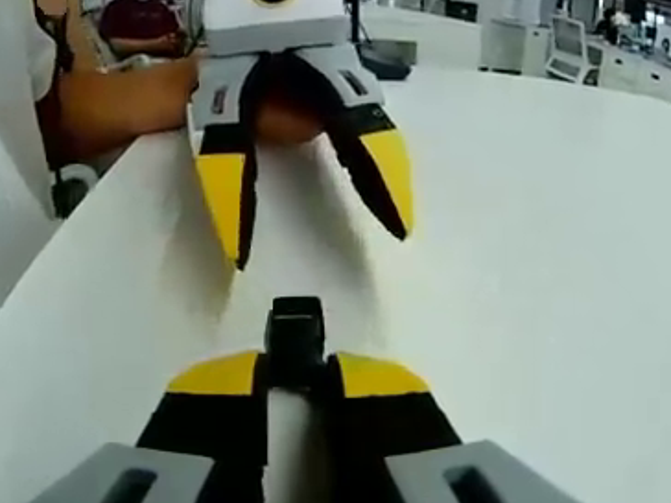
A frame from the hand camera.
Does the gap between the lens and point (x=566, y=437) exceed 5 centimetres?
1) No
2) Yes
2) Yes
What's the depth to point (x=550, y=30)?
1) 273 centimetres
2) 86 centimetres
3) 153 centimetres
1) 273 centimetres
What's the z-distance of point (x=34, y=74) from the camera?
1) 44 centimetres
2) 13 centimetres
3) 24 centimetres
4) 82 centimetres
3) 24 centimetres
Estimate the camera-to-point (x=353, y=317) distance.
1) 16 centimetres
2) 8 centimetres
1) 16 centimetres
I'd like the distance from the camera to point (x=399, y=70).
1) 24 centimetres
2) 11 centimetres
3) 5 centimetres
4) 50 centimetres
4) 50 centimetres
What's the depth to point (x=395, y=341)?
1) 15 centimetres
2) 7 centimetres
1) 15 centimetres
